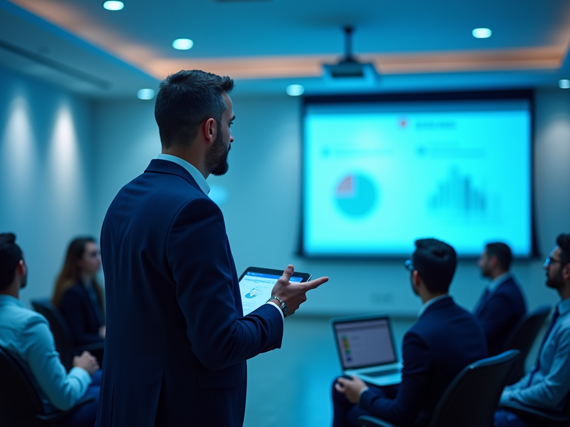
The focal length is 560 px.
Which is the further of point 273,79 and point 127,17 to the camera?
point 273,79

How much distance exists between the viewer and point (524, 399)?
252 centimetres

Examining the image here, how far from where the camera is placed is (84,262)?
4.04 metres

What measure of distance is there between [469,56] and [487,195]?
5.75 feet

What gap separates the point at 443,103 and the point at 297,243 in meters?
2.65

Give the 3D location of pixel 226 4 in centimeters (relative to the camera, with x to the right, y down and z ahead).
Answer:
(-51, -180, 484)

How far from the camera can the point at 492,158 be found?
718 cm

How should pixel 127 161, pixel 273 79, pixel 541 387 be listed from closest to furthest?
pixel 541 387, pixel 273 79, pixel 127 161

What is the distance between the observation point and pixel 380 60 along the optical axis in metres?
6.87

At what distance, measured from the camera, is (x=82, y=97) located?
775 centimetres

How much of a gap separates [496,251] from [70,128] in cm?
570

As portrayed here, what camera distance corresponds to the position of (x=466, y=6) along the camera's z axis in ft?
16.2

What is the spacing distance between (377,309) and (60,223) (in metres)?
4.25

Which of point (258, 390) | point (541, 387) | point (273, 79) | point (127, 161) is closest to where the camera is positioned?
point (541, 387)

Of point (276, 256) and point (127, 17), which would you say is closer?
point (127, 17)

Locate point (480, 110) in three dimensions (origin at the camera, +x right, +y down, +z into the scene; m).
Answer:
(2.49, -1.32, 7.19)

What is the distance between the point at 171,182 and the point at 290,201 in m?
6.43

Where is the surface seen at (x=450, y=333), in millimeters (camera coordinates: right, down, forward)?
(652, 475, 2229)

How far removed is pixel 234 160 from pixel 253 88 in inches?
43.1

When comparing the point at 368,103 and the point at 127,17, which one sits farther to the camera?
the point at 368,103

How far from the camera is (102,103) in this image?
319 inches

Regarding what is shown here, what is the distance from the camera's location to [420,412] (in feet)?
7.40

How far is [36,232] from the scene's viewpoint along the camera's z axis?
21.7 ft
